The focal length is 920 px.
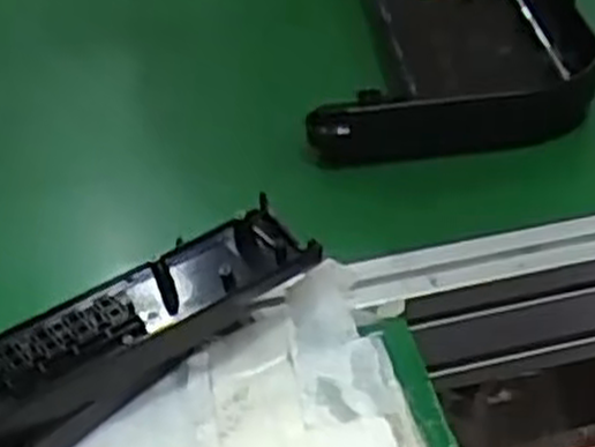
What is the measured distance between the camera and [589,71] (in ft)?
1.974

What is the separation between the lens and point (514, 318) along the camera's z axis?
52.8 centimetres

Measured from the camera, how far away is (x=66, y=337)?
1.490 ft

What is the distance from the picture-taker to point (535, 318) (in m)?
0.530

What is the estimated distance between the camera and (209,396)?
0.446m

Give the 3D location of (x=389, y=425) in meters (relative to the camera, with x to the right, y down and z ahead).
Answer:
(0.042, 0.093, 0.417)

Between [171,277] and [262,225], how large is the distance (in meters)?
0.058

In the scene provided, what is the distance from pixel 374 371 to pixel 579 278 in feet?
0.484

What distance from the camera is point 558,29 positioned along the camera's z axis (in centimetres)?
68.6

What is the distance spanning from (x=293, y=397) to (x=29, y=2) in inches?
27.20

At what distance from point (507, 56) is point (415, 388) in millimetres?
356

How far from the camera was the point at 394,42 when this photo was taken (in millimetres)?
787

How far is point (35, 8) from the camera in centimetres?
100.5

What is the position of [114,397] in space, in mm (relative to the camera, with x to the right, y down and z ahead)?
(-83, 80, 427)

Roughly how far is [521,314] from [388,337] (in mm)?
102

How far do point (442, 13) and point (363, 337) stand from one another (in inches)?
16.06

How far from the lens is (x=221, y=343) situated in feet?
1.553

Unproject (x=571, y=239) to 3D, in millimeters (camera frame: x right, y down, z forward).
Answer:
(159, 9, 525)
